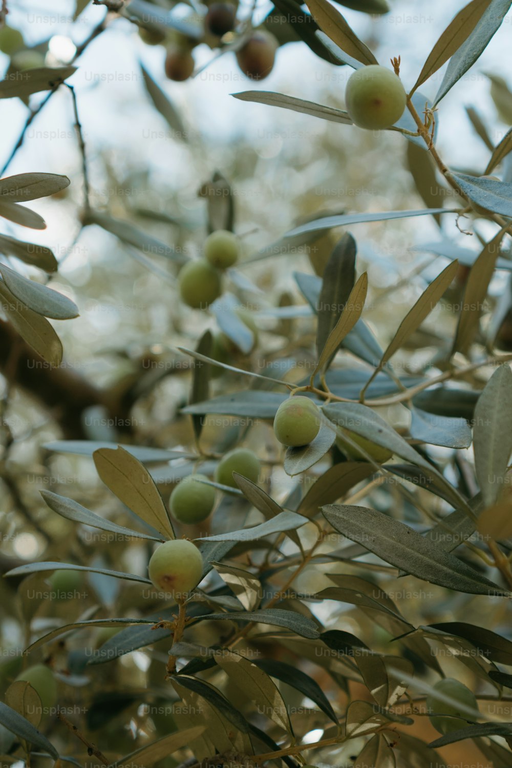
Input: Estimate the distance between the camera and the olive stem at x=177, y=635. I need it in m. No need to be exact. Digits only.
Output: 0.28
Input: The unripe olive at x=375, y=98: how wide in m? No need to be exact. Digits only.
Output: 0.02
Input: Sanity check: how long is the olive stem at x=177, y=635 really in m? No need to be exact. Digits only.
Output: 0.02
